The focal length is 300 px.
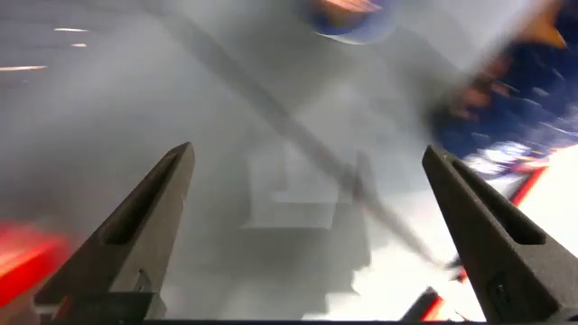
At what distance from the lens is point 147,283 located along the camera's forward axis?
0.08 m

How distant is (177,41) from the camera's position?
24.1 cm

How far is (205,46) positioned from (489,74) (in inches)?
7.78

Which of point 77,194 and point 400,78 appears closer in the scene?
point 77,194

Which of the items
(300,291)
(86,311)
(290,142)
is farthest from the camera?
(290,142)

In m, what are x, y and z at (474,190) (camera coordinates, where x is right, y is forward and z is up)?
(0.062, 0.100, -0.006)

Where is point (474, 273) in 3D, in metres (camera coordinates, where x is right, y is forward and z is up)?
(0.057, 0.092, -0.031)

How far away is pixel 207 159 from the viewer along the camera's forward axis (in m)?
0.21

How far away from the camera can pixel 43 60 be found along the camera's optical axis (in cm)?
22.3

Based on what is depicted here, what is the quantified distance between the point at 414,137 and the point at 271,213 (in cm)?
11.4

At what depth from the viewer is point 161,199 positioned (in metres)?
0.10

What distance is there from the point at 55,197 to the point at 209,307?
0.13 m

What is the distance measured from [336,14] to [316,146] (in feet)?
0.33

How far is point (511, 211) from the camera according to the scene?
8.9 cm

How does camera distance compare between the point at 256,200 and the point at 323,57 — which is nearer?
the point at 256,200

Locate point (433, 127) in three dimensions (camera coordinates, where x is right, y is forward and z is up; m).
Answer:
(0.104, 0.215, 0.031)

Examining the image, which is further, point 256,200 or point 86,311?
point 256,200

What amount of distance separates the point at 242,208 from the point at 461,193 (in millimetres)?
130

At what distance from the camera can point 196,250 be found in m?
0.18

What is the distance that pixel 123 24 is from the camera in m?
0.24

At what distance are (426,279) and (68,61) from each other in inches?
11.72

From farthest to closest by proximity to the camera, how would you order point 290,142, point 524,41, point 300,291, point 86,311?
point 290,142 > point 300,291 > point 524,41 > point 86,311

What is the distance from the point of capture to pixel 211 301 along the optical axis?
175mm
